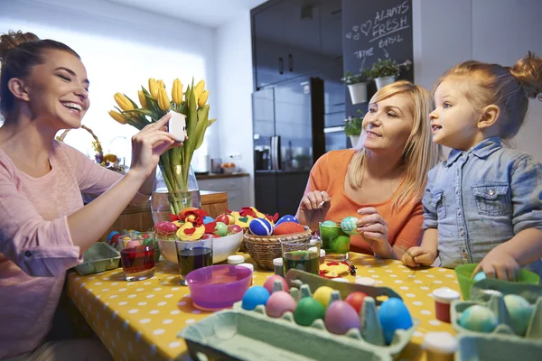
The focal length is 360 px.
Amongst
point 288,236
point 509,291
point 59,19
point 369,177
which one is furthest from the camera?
point 59,19

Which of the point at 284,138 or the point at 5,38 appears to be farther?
the point at 284,138

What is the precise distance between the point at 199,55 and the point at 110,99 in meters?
1.45

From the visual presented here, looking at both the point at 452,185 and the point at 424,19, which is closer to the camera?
the point at 452,185

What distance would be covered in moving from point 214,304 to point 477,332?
18.8 inches

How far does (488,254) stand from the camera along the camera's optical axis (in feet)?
2.67

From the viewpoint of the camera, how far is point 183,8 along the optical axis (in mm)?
4555

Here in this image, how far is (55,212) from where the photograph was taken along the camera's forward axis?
1.08 metres

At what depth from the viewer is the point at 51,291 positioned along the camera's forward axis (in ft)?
3.48

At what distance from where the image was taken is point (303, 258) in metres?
0.85

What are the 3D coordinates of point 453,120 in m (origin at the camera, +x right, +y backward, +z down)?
(0.53, -1.06, -0.17)

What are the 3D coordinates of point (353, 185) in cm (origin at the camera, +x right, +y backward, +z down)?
(35, -153, 2)

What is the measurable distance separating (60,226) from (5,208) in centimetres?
14

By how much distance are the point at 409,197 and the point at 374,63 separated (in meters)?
1.74

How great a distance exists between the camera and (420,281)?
35.0 inches

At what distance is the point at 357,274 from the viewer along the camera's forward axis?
0.96 meters

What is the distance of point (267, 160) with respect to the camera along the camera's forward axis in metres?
4.66

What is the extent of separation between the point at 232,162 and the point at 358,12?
2.72 m

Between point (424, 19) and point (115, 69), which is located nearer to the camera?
point (424, 19)

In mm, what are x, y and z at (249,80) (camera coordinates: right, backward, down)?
(-283, -4859, -1332)

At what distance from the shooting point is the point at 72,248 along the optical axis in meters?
0.84

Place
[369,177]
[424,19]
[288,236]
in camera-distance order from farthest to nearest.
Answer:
[424,19]
[369,177]
[288,236]

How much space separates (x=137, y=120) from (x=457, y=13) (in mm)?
2315
